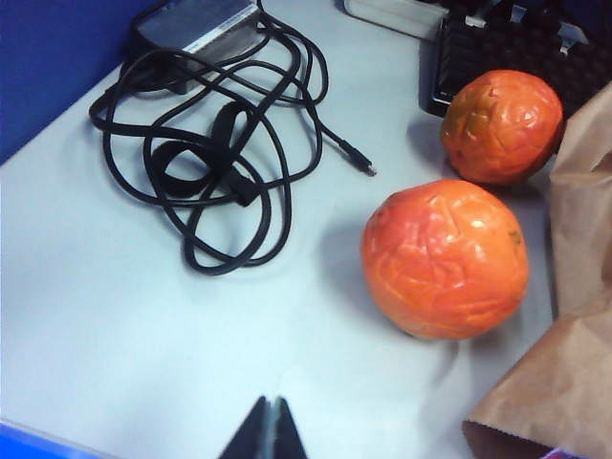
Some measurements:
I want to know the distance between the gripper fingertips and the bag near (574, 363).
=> From the end effector fingertips to the bag near (574, 363) it is 5 in.
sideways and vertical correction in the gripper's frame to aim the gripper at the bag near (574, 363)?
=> The alignment correction needed for the bag near (574, 363) in the tool frame is 4 in to the right and 2 in down.
